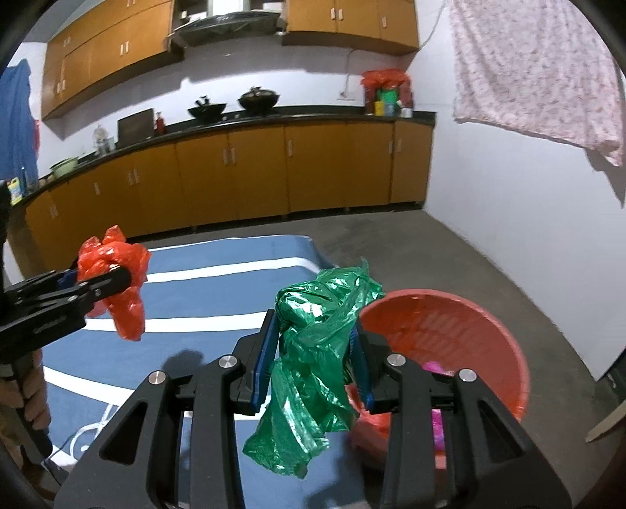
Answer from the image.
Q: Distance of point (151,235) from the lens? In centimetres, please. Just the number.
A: 165.7
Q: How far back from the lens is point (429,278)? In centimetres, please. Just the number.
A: 115.4
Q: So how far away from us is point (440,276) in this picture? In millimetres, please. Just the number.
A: 1163
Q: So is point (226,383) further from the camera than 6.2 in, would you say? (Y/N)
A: N
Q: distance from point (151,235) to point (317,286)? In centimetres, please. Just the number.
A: 204.2
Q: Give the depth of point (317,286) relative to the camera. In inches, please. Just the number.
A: 4.4
